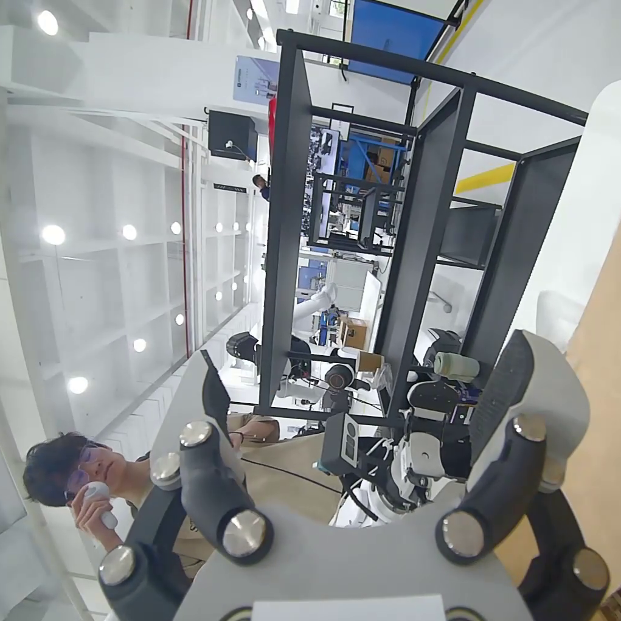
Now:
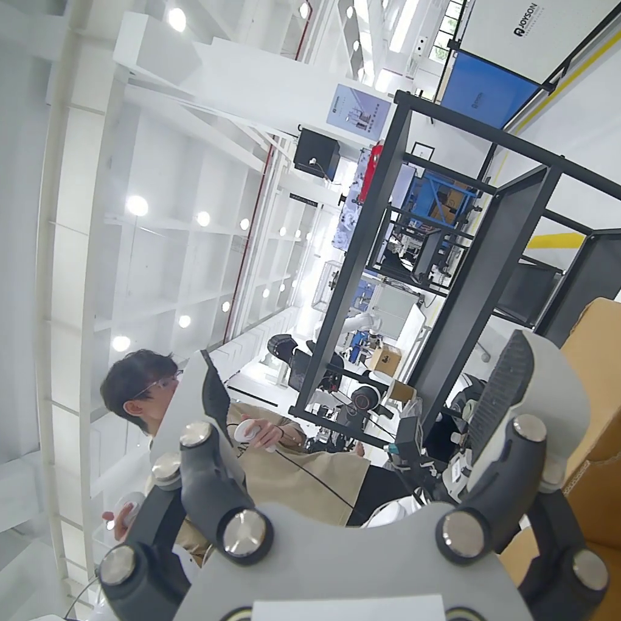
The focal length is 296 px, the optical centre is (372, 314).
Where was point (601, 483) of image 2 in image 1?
hidden
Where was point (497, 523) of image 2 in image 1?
on the gripper
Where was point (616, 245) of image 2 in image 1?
[546, 165]
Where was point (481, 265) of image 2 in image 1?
[418, 214]
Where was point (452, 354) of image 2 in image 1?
[408, 312]
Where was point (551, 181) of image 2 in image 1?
[467, 104]
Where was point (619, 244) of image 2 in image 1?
[548, 163]
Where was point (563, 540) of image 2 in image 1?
on the gripper
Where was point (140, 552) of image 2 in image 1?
on the gripper
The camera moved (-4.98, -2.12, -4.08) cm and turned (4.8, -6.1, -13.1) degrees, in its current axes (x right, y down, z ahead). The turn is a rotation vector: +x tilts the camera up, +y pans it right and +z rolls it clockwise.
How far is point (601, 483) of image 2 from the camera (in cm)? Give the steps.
In image 1: hidden, so can't triangulate
Depth by eye ≈ 26.1 cm
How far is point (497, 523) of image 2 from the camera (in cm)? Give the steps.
In image 1: it moves with the camera, so can't triangulate
Depth by eye ≈ 6.0 cm
